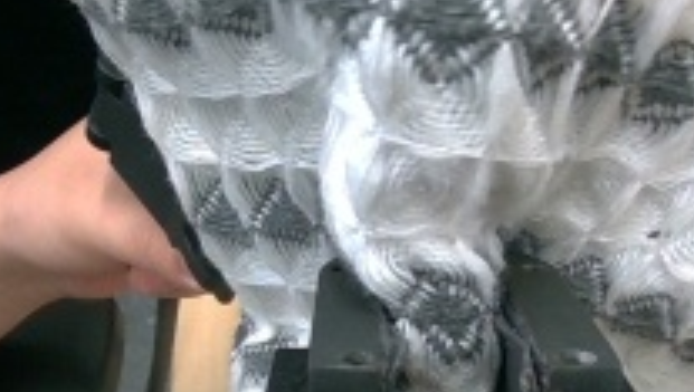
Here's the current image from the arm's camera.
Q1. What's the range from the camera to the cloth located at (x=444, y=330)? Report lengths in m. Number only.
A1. 0.08

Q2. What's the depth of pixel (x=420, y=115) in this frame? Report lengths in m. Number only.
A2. 0.08

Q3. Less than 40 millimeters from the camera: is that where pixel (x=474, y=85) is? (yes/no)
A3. No

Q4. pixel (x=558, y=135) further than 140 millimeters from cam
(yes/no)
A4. No

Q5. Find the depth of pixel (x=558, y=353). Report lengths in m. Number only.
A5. 0.07

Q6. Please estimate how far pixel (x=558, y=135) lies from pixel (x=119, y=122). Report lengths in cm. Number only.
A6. 14

